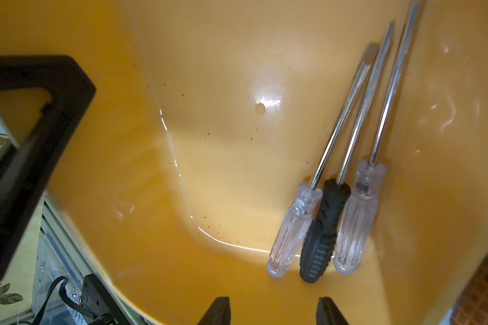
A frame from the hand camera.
1. Moving forward 1.3 inches along where it's aimed, does the hand stay short of the screwdriver at 297,219?
1. Yes
2. No
1
2. Find the gripper displacement, left-right and up-down in the camera view, that aligns it with the screwdriver at 297,219. Use inches.
right 0.8 inches, up 0.2 inches
